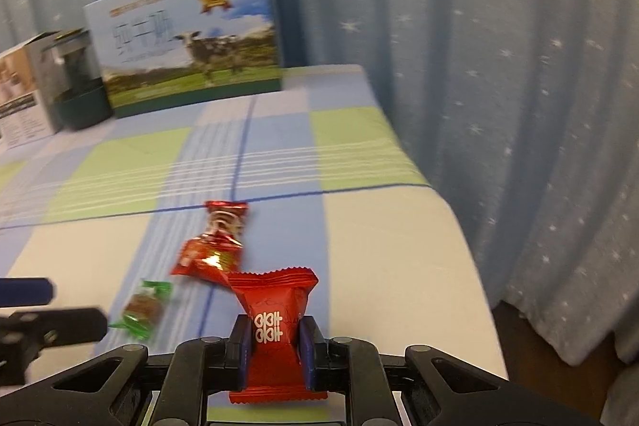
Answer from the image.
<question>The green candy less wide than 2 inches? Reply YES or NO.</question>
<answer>YES</answer>
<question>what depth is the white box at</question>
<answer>19.0 inches</answer>
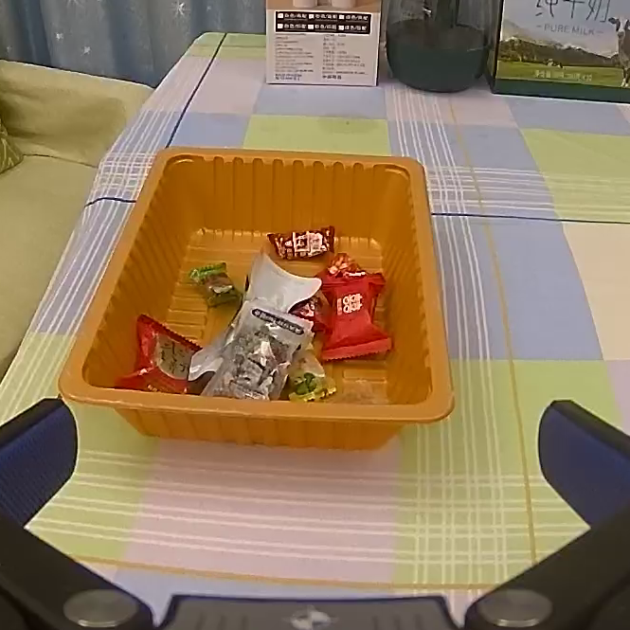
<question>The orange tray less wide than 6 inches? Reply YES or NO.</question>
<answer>NO</answer>
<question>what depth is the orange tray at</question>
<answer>22.2 inches</answer>
